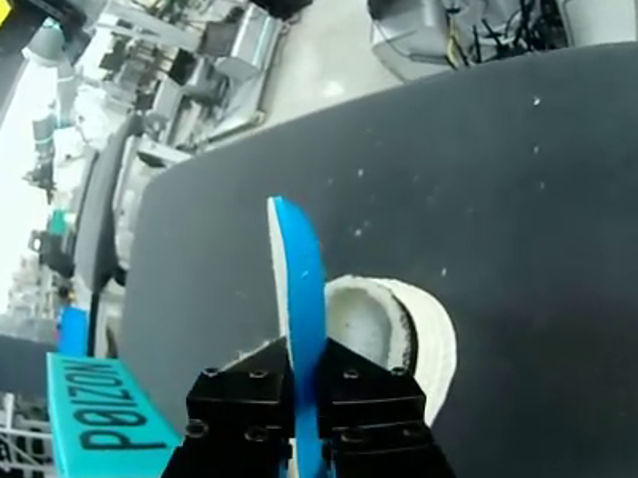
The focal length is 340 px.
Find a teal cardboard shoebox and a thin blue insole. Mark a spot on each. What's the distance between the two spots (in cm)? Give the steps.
Teal cardboard shoebox: pixel (104, 429), depth ≈ 29.0 cm
Thin blue insole: pixel (295, 292), depth ≈ 9.7 cm
Offset in the image plane ≈ 32.6 cm
Depth offset = 29.0 - 9.7 = 19.3 cm
Distance = √(offset in the image plane² + depth offset²) = √(32.6² + 19.3²) = 37.9 cm
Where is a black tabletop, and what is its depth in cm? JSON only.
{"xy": [549, 198], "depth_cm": 13.3}
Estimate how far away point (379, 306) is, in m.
0.142
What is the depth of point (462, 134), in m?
0.178
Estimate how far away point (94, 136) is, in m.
4.022
